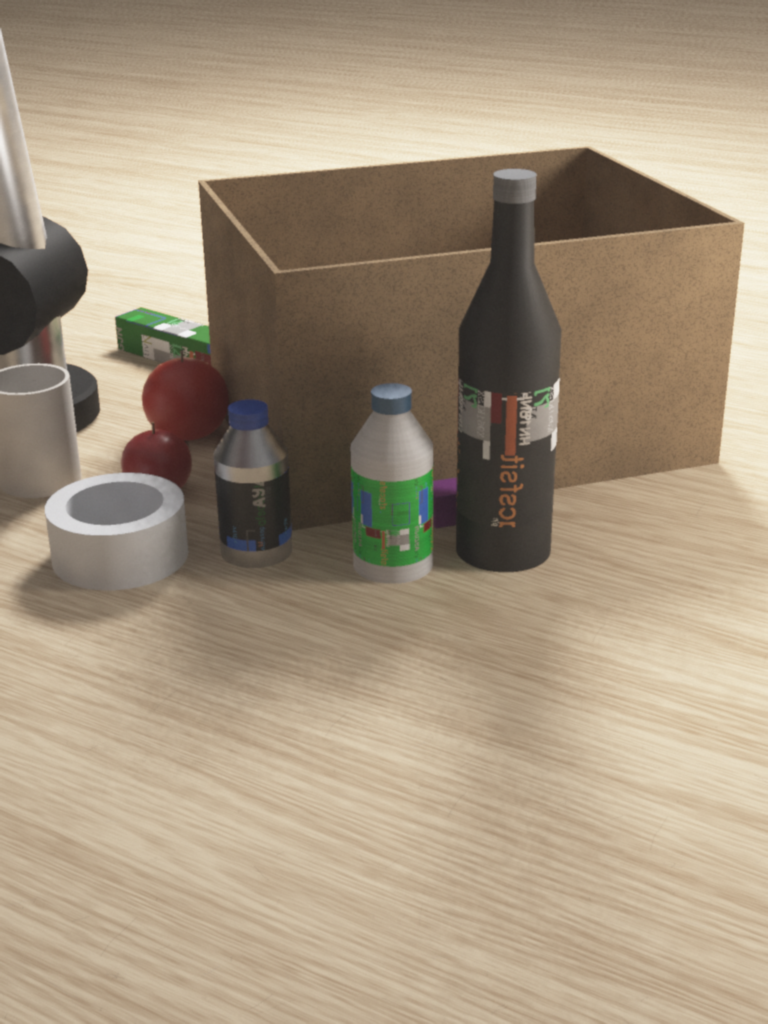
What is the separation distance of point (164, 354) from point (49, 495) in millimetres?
318

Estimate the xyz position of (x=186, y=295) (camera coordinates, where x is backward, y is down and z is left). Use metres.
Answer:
(-1.700, -0.262, 0.239)

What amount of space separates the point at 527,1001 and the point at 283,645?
363mm

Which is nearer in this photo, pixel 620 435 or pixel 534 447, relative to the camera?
pixel 534 447

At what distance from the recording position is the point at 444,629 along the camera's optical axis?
1020 millimetres

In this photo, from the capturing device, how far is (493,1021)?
69.6 cm

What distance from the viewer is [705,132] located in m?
2.459

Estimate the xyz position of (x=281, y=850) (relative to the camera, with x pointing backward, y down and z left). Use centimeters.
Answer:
(-81.0, 19.5, 5.9)

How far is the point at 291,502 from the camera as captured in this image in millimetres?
1147

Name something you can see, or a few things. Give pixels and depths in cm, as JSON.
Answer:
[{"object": "bottle", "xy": [508, 396], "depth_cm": 102.5}]

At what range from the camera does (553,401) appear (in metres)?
1.046

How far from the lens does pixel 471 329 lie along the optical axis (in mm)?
1022

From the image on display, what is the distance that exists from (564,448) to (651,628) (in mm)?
237

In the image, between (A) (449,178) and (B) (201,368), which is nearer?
(B) (201,368)

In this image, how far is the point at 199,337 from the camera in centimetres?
145.9

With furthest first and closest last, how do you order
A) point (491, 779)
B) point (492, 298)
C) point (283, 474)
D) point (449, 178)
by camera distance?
point (449, 178), point (283, 474), point (492, 298), point (491, 779)

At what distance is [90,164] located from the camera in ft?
7.553

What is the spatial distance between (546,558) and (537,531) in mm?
33
